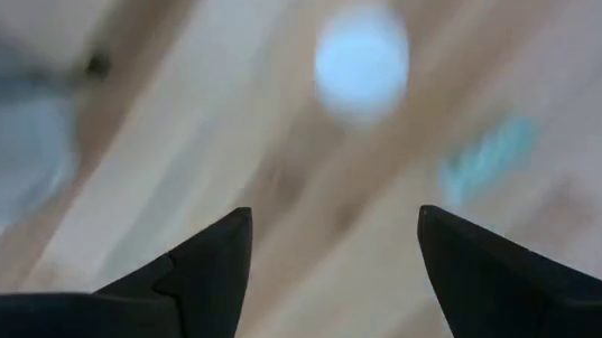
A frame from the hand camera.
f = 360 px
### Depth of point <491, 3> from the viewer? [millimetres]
About 217 millimetres

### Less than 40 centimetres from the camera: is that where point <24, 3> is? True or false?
True

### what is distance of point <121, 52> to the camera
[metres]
About 0.237 metres

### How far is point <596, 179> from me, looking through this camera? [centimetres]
About 24.6 centimetres

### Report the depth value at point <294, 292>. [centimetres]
About 28.6 centimetres

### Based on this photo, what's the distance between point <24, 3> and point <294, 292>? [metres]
About 0.252 metres

